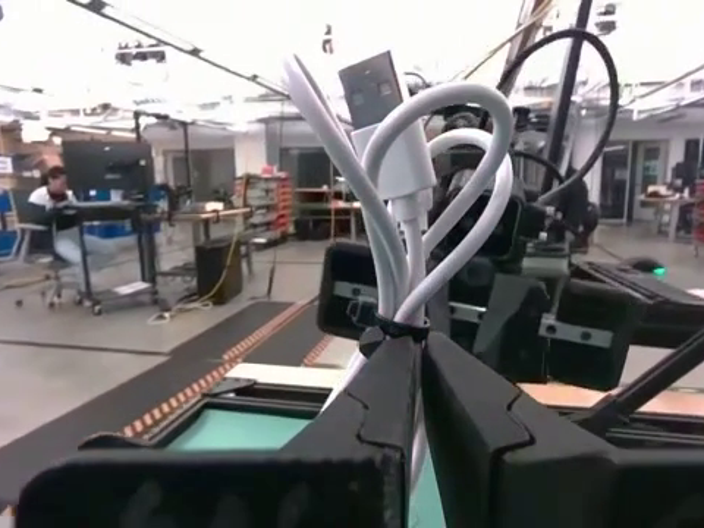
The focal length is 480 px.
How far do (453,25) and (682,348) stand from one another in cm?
475.2

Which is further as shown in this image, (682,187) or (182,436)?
(682,187)

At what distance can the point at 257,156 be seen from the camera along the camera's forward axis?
5.728m

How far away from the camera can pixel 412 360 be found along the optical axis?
8.8 cm

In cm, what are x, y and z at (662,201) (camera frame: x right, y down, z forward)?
(327.2, -65.8, 482.3)

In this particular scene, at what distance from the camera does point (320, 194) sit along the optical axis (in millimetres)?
5855

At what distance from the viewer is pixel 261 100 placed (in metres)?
5.733

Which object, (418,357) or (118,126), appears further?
(118,126)

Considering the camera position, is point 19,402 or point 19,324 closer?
point 19,402

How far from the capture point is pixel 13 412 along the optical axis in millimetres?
2591

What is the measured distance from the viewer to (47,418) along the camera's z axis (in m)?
2.511

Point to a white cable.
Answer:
[408, 192]

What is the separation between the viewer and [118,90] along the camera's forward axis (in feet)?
18.421

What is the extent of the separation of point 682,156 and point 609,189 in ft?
2.728

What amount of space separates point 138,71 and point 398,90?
6.397 metres

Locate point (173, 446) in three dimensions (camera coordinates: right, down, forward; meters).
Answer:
(-0.235, 0.241, 0.633)

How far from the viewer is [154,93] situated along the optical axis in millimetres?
5655

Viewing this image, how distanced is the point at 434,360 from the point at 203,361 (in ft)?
11.092
